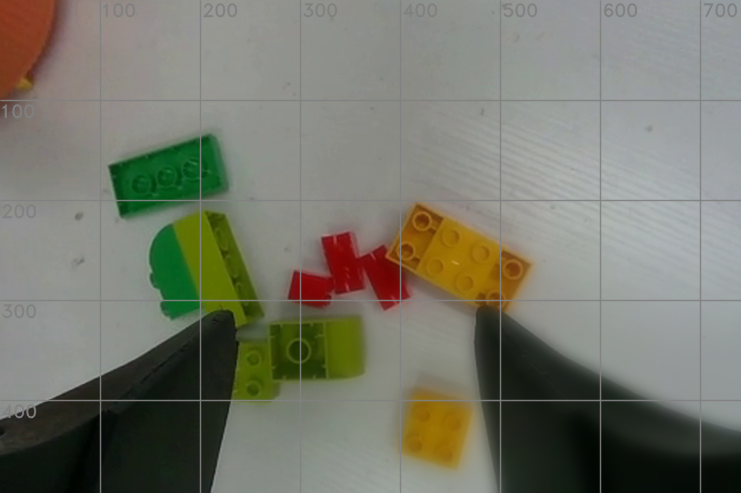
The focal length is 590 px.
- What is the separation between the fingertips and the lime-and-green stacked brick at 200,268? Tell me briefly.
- Approximately 17.8 cm.
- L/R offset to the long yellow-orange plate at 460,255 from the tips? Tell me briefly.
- Close to 4.6 cm to the right.
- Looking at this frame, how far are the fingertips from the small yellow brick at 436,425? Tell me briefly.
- It's 17.1 cm.
